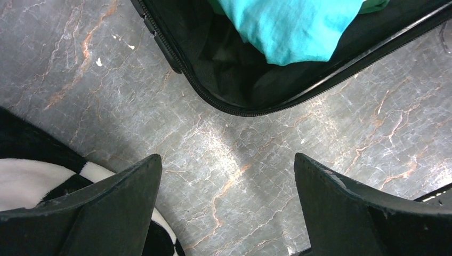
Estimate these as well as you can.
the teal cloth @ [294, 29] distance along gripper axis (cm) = 9.3
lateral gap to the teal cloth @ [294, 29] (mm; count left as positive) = -53
